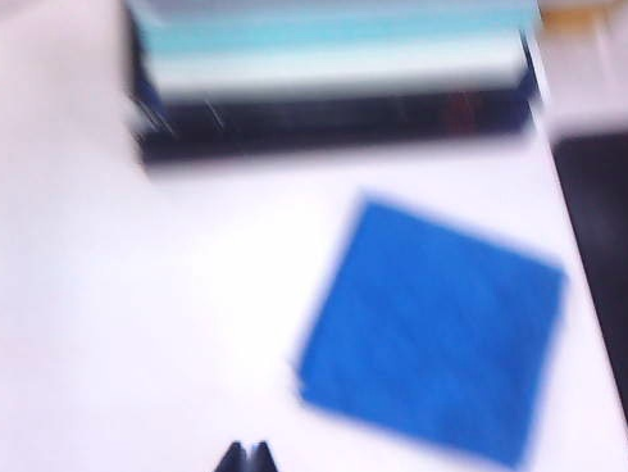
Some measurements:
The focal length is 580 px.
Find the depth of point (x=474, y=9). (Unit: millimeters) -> About 372 millimeters from the camera.
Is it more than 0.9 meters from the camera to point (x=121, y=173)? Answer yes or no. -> no
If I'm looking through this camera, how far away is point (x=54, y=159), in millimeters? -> Looks like 420 millimeters.
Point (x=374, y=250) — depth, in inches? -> About 16.3 inches from the camera.
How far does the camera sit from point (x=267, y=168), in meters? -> Around 0.433 meters.
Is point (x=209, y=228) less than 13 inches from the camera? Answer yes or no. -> no
